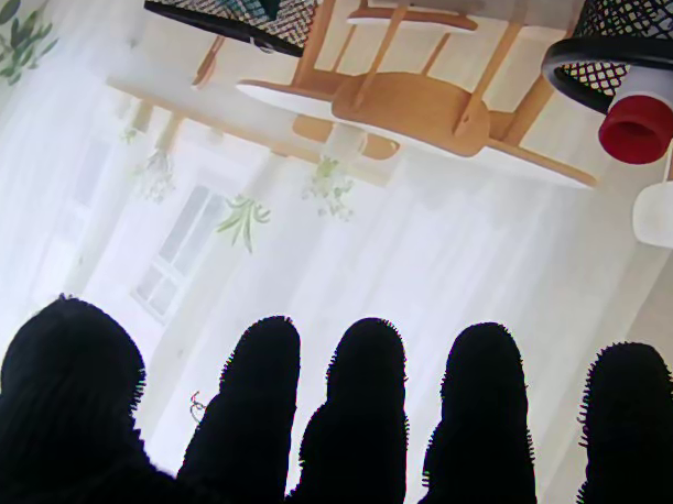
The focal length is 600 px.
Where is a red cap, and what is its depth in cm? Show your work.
Location: (638, 127)
Edge pixels: (623, 162), (652, 97)
Size in the image = sqrt((652 - 623)^2 + (162 - 97)^2) = 71 px
Actual size ≈ 1.4 cm
Distance from the camera = focal length * actual size / size in the image = 600 * 1.4 / 71 = 11.8 cm
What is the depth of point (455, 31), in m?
0.531
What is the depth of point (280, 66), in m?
0.656
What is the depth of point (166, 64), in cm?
76.5
